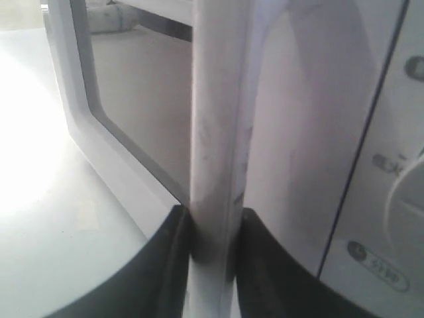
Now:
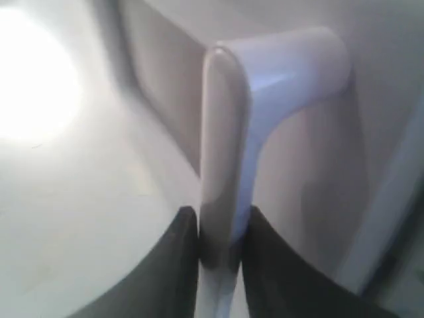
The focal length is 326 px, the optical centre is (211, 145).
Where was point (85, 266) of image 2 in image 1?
[36, 302]
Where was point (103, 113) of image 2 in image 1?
[58, 146]
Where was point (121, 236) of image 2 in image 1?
[77, 265]
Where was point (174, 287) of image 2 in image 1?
on the gripper
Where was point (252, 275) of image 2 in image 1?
on the gripper
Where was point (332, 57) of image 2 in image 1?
out of view
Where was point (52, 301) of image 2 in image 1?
out of view
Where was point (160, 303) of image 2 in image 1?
on the gripper
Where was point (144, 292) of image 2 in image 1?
on the gripper
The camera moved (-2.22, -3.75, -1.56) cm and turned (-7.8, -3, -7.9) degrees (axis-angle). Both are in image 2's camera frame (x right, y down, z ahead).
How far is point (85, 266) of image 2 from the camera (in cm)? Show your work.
Same point in image 1: (36, 302)
Lens distortion: small
Without the rotation = (36, 302) rotated by (7.8, 3, 7.9) degrees = (50, 225)
Disparity in y = 225 − 266 = -41 px
Pixels from centre = 225 − 145 = 80 px
Depth = (focal length × move down − pixels from centre × move ahead) ÷ disparity = (326 × (-3.75) − 80 × (-1.56)) ÷ (-41) = (-1222.5 − (-124.8)) ÷ (-41) = -1097.7 ÷ (-41) = 26.8 cm
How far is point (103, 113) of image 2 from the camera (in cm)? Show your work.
Same point in image 1: (58, 146)
Lens distortion: small
Without the rotation = (58, 146) rotated by (7.8, 3, 7.9) degrees = (81, 82)
Disparity in y = 82 − 113 = -31 px
Pixels from centre = 82 − 145 = -63 px
Depth = (focal length × move down − pixels from centre × move ahead) ÷ disparity = (326 × (-3.75) − (-63) × (-1.56)) ÷ (-31) = (-1222.5 − 98.28) ÷ (-31) = -1320.78 ÷ (-31) = 42.6 cm
